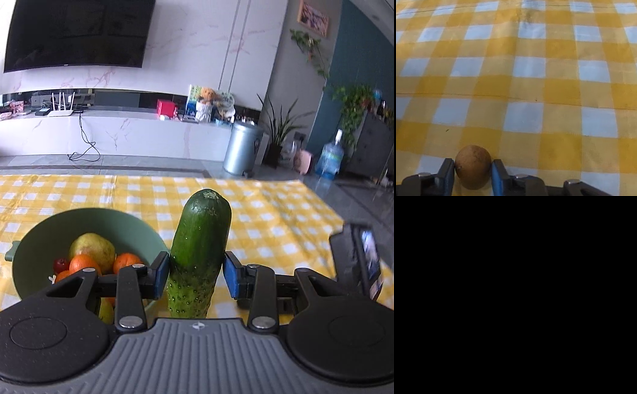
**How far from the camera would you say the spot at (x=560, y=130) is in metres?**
Approx. 0.187 m

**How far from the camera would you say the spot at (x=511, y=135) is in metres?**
Approx. 0.188 m

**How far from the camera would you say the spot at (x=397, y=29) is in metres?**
Approx. 0.300 m

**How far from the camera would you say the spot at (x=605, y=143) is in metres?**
Approx. 0.177 m

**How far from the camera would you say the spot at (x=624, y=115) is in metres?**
Approx. 0.190 m

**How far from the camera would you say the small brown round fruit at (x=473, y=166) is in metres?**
Approx. 0.136 m

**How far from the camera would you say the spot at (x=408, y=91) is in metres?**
Approx. 0.226 m

